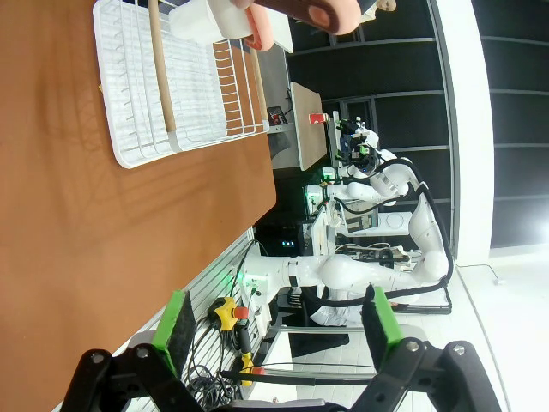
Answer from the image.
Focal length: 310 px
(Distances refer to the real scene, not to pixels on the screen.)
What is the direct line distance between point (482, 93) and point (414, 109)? approx. 115.7 cm
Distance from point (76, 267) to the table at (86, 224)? approx. 6.6 cm
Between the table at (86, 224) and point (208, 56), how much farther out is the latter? approx. 35.3 cm
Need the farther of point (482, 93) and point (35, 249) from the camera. point (482, 93)
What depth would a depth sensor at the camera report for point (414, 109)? approx. 432.5 cm
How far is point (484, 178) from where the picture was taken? approx. 404.4 cm
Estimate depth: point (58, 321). approx. 33.2 cm
